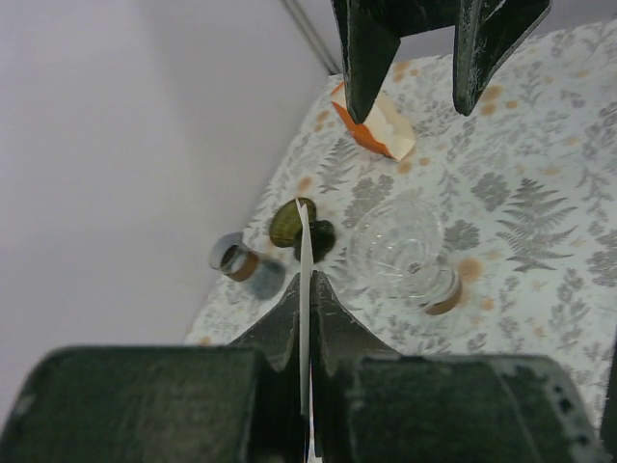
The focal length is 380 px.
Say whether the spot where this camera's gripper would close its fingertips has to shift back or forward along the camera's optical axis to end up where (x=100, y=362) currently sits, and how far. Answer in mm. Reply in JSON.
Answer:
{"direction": "back", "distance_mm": 116}

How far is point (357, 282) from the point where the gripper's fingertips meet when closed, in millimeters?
504

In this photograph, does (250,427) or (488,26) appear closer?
(250,427)

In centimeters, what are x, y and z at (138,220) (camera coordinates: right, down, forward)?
(-33.8, -2.3, 72.1)

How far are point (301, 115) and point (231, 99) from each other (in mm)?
222

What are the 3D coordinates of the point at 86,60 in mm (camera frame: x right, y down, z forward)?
(-384, -290, 630)

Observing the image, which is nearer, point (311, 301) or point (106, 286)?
point (311, 301)

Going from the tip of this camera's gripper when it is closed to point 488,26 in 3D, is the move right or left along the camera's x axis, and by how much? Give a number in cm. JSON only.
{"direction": "right", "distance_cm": 7.9}

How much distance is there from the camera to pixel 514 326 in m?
0.48

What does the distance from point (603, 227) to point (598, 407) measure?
0.22 metres

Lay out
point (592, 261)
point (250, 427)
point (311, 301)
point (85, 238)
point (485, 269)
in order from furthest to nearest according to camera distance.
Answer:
1. point (85, 238)
2. point (485, 269)
3. point (592, 261)
4. point (311, 301)
5. point (250, 427)

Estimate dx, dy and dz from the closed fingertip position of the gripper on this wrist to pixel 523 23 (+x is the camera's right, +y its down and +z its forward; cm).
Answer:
(10.4, -12.1, 3.3)

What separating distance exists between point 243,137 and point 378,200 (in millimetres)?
370

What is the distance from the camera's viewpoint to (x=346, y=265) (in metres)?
0.67

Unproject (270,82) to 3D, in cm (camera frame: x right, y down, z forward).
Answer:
(-10.8, -36.9, 92.5)

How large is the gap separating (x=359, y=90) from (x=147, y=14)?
2.228ft

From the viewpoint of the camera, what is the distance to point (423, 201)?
65.2cm

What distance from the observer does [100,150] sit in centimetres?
65.9

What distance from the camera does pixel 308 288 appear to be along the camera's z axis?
0.12m

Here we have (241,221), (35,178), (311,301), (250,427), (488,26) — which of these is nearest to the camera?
(250,427)

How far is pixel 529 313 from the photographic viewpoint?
0.47 metres

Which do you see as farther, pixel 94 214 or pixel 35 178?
pixel 94 214

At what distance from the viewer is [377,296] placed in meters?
0.61

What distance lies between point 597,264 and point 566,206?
0.09m

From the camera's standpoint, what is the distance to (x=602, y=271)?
17.85 inches

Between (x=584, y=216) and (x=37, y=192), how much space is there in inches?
31.83

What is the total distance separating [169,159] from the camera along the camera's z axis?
2.474 ft
